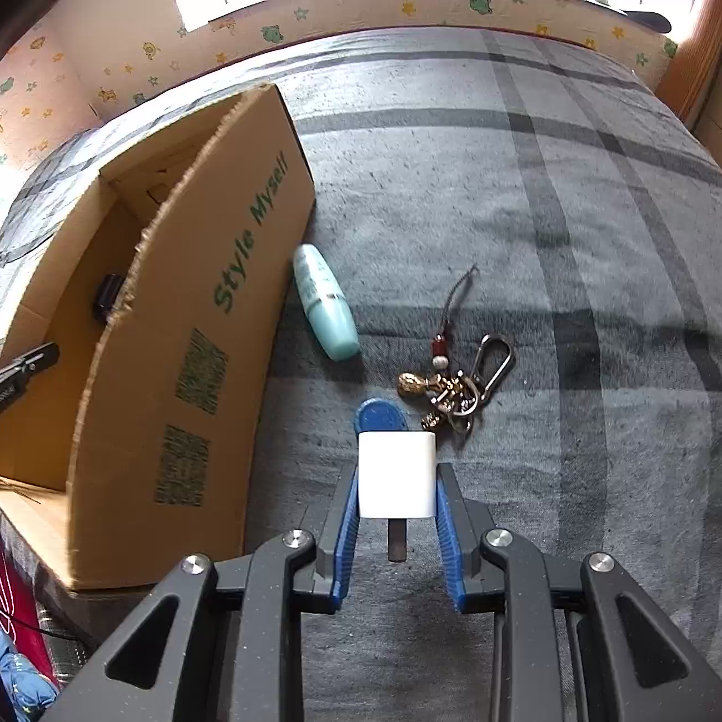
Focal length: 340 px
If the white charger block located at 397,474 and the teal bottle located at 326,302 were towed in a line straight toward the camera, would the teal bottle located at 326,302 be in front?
no
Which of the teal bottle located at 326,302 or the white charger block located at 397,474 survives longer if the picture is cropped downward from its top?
the white charger block
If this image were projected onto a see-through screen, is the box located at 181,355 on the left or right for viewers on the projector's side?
left
